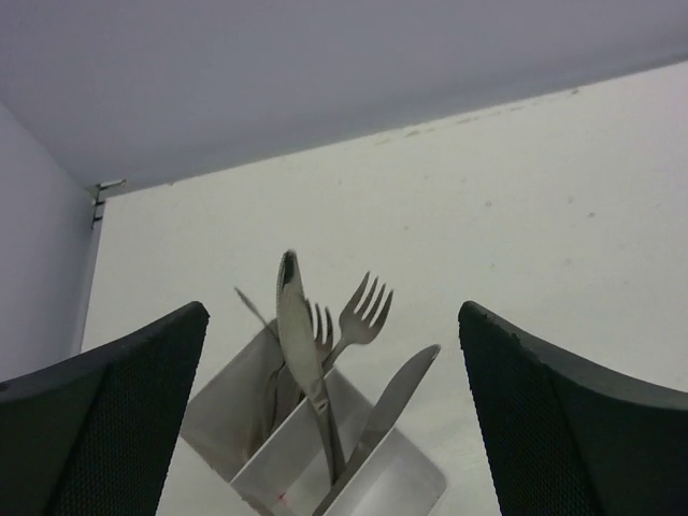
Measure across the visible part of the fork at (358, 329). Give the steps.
Real size ~ 2.4 cm
Edge pixels: (340, 318), (373, 338)
Apparent size = sqrt((373 - 340)**2 + (338 - 318)**2) = 39 px
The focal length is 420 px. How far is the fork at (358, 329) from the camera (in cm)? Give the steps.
Distance = focal length * real size / apparent size = 420 * 2.4 / 39 = 25.8 cm
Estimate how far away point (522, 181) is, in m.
0.489
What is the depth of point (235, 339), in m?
0.420
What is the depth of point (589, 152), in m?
0.502
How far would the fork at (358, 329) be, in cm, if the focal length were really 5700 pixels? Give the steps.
Distance = focal length * real size / apparent size = 5700 * 2.4 / 39 = 350.8 cm
